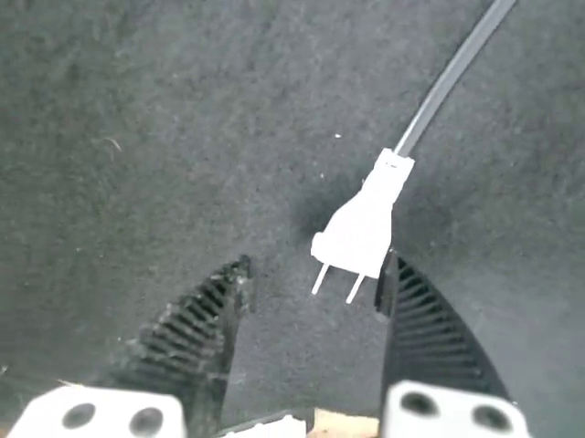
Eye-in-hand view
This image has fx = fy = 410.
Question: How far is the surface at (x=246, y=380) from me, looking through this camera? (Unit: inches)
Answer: about 6.8 inches

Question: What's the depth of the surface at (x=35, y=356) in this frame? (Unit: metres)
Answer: about 0.170 metres

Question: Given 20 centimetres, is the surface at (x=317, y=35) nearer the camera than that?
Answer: yes

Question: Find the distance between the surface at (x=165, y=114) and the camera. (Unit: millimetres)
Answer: about 117 millimetres

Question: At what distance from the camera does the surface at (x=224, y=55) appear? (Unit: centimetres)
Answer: about 10.9 centimetres

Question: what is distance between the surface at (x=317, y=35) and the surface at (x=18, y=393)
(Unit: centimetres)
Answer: about 19.4 centimetres

